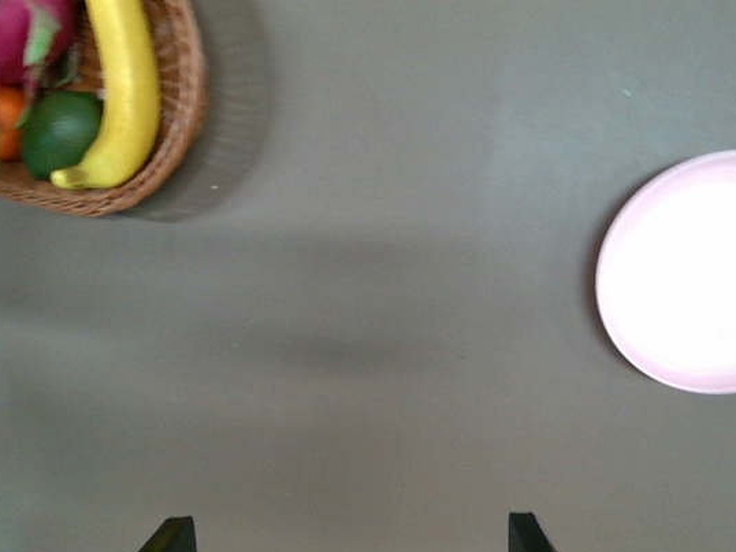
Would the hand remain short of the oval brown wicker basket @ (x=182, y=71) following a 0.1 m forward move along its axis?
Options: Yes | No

Yes

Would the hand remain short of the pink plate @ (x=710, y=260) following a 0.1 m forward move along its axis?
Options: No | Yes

Yes

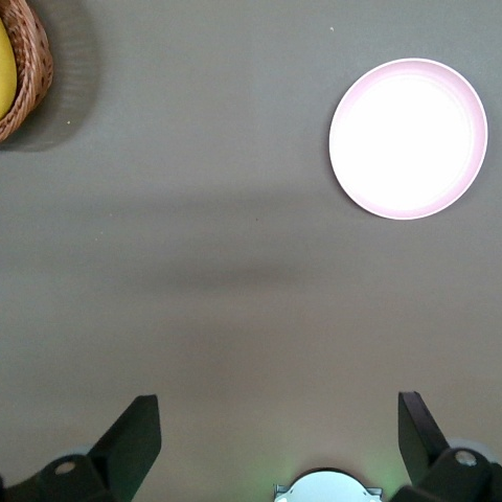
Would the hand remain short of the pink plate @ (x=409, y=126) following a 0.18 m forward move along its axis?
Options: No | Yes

Yes

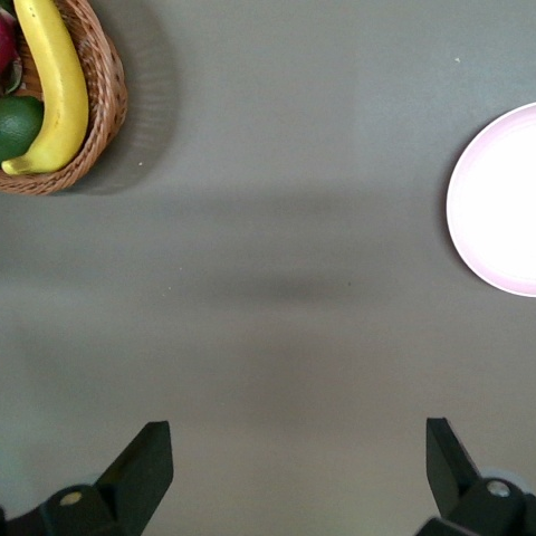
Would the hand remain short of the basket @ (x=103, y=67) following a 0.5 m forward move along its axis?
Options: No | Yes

No

